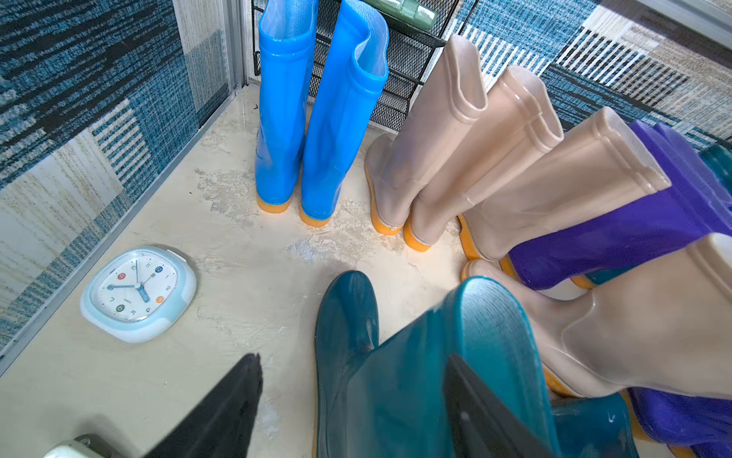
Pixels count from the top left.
Q1. If an ultrasonic sensor beside the lens pinged both, which echo would return first: the clock or the orange-yellow sole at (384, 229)?
A1. the clock

Q2. A gripper starting at the camera moves straight at a fixed speed. Which of the orange-yellow sole or the clock takes more time to reach?
A2. the orange-yellow sole

Q3. To move the view from the orange-yellow sole over to the clock, should the frame pan right or left?
A3. left

Q4. Suppose the clock is rotated so it points at the paper-stuffed beige boot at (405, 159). Does it then point left or right in the camera's view?
A4. right

Q5. Should an alarm that triggers when the paper-stuffed beige boot is left of the gripper in the camera view stay silent?
A5. yes

